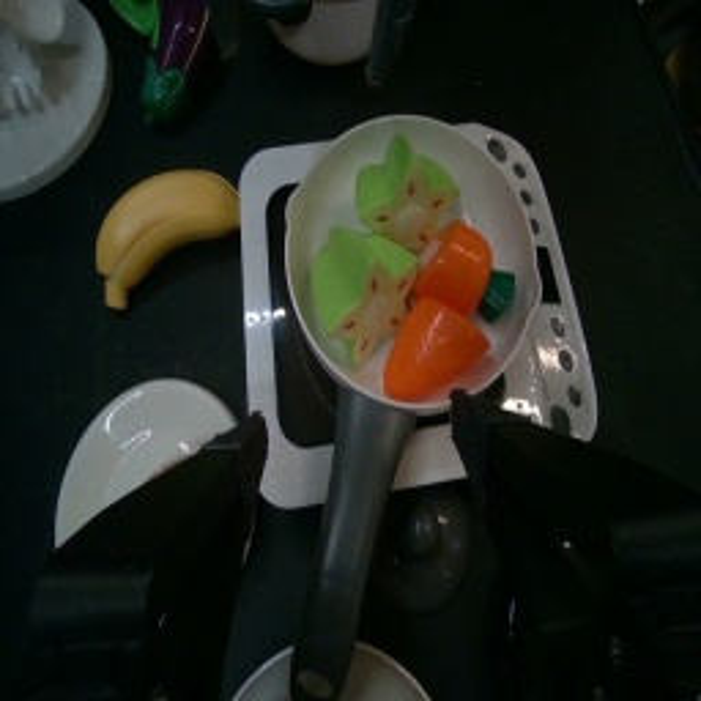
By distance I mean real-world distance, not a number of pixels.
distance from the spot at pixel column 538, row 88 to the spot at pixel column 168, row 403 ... 0.299 m
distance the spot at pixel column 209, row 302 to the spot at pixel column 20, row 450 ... 0.122 m
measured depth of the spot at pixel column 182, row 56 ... 0.287 m
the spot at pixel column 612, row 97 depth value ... 0.312 m
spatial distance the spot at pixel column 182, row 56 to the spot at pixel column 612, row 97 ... 0.307 m
